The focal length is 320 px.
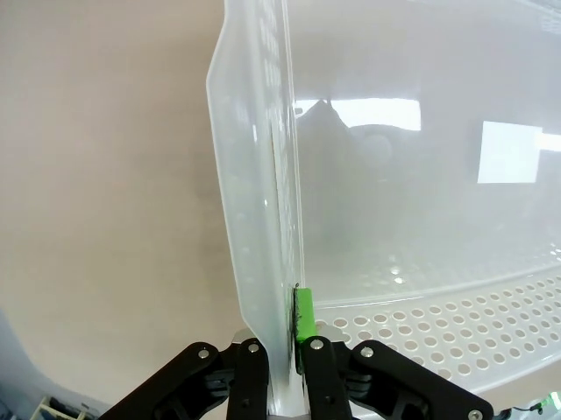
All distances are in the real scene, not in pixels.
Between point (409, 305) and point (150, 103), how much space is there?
192mm

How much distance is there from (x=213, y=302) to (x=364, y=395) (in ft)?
0.43

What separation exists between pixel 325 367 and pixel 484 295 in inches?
5.70

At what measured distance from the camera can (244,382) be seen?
0.280 feet

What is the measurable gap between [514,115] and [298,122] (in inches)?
4.84

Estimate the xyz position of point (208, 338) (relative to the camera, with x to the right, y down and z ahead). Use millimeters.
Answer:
(-53, 91, 218)

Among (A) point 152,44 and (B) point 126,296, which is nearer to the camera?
(A) point 152,44

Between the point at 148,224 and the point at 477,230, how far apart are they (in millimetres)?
201

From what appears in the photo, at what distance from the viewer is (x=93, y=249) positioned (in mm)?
197

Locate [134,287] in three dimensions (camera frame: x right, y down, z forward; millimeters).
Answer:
(-104, 52, 206)

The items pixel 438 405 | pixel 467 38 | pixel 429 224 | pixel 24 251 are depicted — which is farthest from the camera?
pixel 24 251

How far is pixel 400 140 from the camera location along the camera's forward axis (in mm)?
149

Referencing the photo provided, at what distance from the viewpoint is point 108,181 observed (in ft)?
0.58

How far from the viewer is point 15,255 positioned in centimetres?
21.1

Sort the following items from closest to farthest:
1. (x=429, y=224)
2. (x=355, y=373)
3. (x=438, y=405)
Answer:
(x=438, y=405), (x=355, y=373), (x=429, y=224)

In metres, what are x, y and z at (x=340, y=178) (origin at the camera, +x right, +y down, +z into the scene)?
(0.031, -0.018, 0.159)

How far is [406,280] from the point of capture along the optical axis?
0.589 feet

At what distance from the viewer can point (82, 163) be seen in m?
0.17

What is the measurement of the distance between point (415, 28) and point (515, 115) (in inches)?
2.96

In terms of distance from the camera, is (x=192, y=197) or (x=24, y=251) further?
(x=24, y=251)

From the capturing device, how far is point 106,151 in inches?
6.68

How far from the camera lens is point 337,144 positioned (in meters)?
0.15
